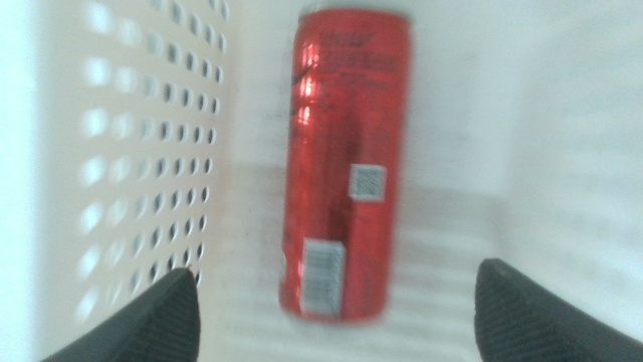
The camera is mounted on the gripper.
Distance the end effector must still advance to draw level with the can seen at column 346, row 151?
8.9 centimetres
